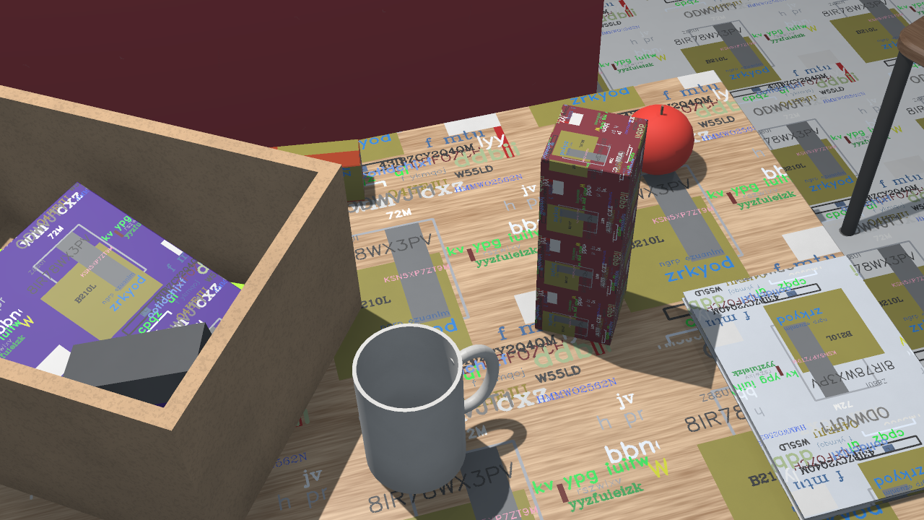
Let me know the depth of the block at (139, 362).
A. 19.6 cm
B. 9.8 cm
C. 39.2 cm
D. 78.5 cm
=> D
Does the gap between the lens and the point at (887, 302) exceed 300 cm?
A. Yes
B. No
=> B
Please report the distance between the lens and the point at (218, 285).
A. 57.7 cm
B. 88.5 cm
C. 208.1 cm
D. 135.7 cm
=> B
depth from camera for the mug at (412, 380)
A. 86.4 cm
B. 50.0 cm
C. 149.5 cm
=> A
Find the depth of the box at (587, 221).
A. 144.9 cm
B. 434.6 cm
C. 250.9 cm
D. 83.7 cm
=> D
What's the camera's distance to the point at (571, 246)?
A. 41.8 cm
B. 9.8 cm
C. 86.2 cm
D. 20.3 cm
=> C
Of the point at (534, 176) and the point at (923, 480), which sits deeper in the scene?
A. the point at (534, 176)
B. the point at (923, 480)
=> A
